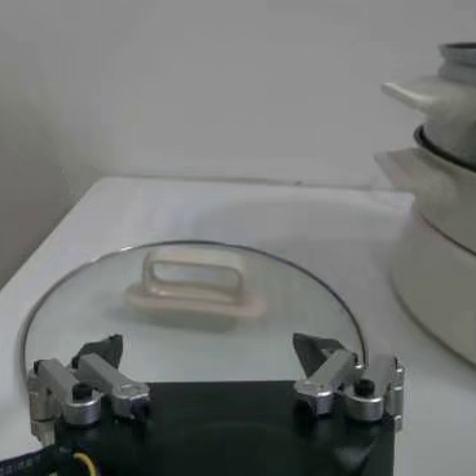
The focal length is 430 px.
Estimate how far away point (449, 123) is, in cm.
30.0
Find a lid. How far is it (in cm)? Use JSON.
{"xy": [205, 303], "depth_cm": 34.7}
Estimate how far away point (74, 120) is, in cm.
67.2
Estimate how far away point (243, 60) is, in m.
0.603
